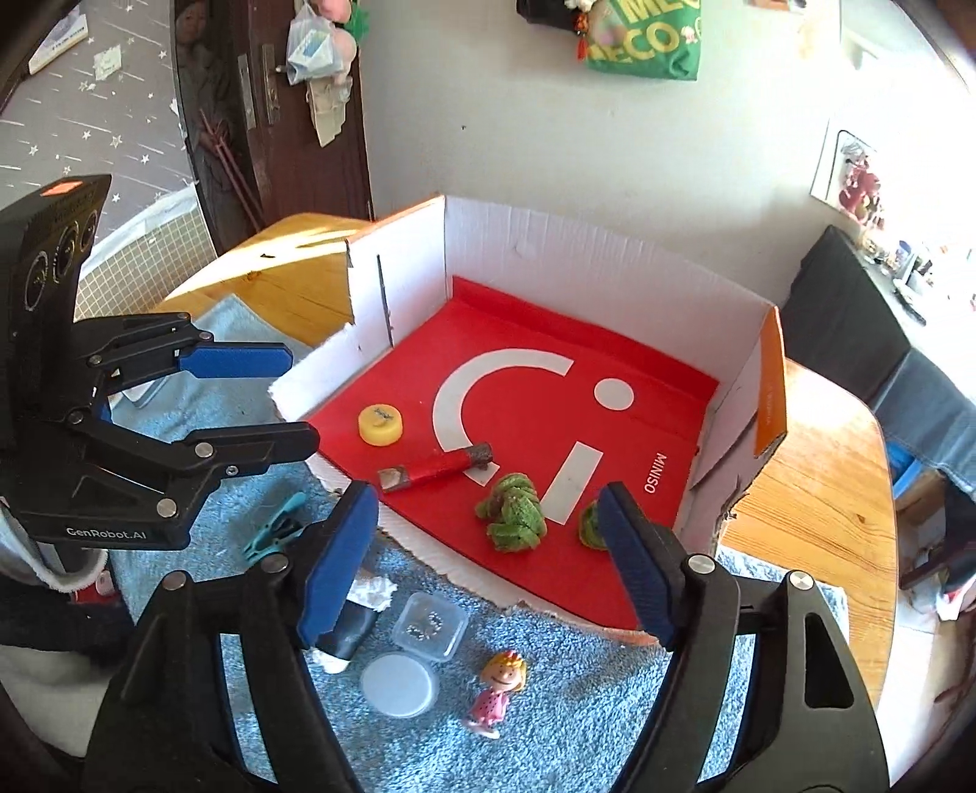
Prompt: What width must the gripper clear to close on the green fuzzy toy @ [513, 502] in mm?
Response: Close to 32 mm.

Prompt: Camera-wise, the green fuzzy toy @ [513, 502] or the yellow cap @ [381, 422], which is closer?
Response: The green fuzzy toy, it seems.

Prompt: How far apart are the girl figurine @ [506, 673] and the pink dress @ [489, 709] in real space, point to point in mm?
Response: Estimated: 22 mm.

